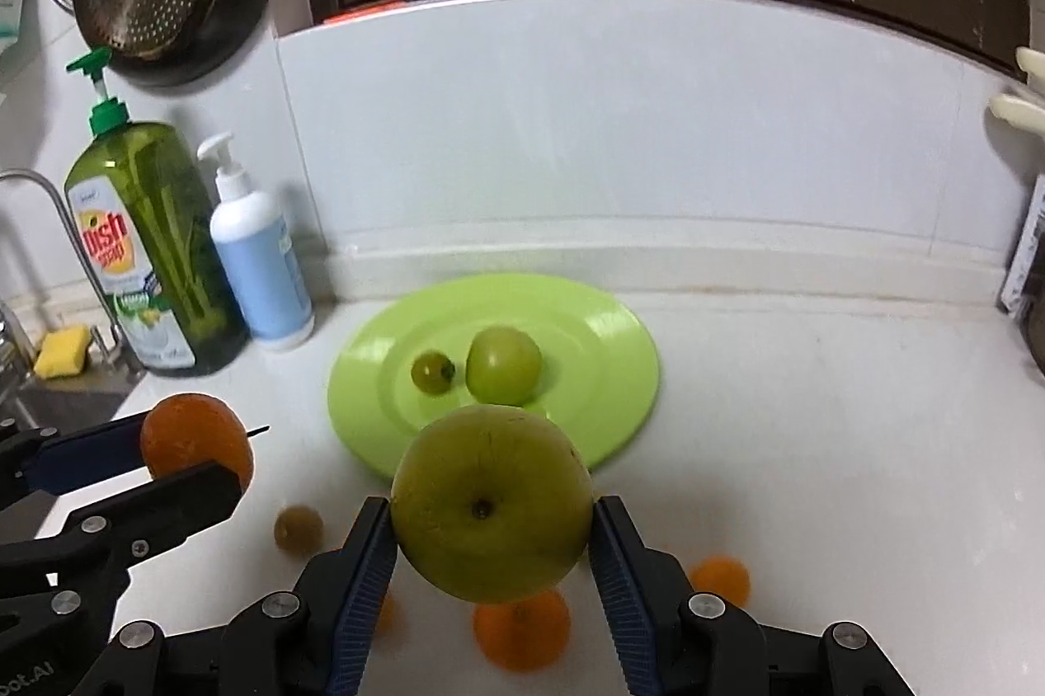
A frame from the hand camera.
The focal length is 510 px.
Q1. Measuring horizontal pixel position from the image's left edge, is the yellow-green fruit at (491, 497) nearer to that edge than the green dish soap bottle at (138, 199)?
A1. No.

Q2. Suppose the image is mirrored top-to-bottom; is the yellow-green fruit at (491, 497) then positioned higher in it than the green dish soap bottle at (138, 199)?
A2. Yes.

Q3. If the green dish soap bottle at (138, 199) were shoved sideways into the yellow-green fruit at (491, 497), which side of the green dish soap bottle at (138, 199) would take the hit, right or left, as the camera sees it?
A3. Right.

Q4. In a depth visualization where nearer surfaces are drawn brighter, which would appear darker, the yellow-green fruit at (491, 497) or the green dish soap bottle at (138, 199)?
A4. The green dish soap bottle.

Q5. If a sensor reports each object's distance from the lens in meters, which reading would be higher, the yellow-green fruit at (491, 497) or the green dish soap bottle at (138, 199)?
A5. The green dish soap bottle.

